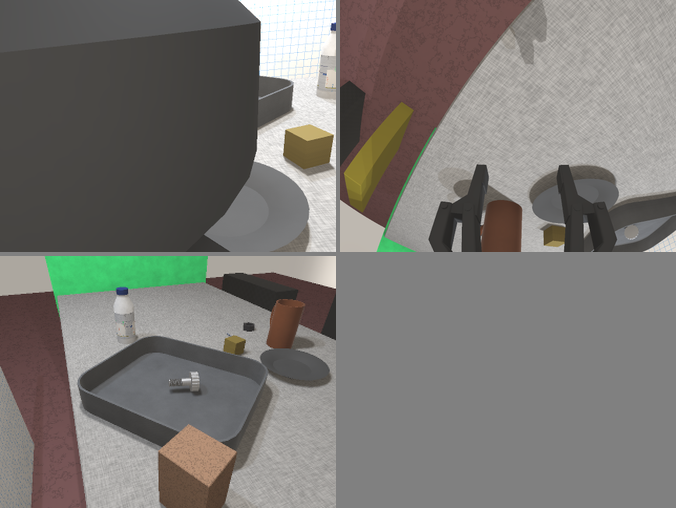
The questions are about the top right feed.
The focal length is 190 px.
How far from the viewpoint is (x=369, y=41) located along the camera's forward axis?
3.129 ft

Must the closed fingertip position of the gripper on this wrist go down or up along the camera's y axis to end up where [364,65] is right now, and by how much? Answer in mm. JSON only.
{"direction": "up", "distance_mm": 452}

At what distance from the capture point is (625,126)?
202 millimetres

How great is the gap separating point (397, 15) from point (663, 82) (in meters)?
1.232

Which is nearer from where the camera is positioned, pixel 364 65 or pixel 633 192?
pixel 633 192

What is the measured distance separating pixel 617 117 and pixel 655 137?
0.260ft

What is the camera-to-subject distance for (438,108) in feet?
4.019

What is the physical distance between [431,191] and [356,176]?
2.455ft

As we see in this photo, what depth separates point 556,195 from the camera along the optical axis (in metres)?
0.288

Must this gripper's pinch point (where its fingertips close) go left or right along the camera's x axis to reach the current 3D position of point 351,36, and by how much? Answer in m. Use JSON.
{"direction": "left", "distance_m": 1.121}

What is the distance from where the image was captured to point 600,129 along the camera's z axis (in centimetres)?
20.8

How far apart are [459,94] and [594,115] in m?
0.149

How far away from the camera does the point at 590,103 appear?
19.0cm

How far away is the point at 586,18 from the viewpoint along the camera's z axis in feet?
0.457

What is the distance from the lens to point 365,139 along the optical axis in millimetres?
1513

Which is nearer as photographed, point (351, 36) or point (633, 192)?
point (633, 192)

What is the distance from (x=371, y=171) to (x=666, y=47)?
119.4 centimetres

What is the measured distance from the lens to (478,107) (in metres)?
0.207

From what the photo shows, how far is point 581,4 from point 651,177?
29.9 cm

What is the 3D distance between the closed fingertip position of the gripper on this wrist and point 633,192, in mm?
280

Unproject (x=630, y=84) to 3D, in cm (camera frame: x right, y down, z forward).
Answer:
(12.8, -4.5, 17.0)

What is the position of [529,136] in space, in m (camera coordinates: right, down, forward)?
(0.025, 0.012, 0.224)

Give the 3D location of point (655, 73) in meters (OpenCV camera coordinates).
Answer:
(0.156, -0.057, 0.157)
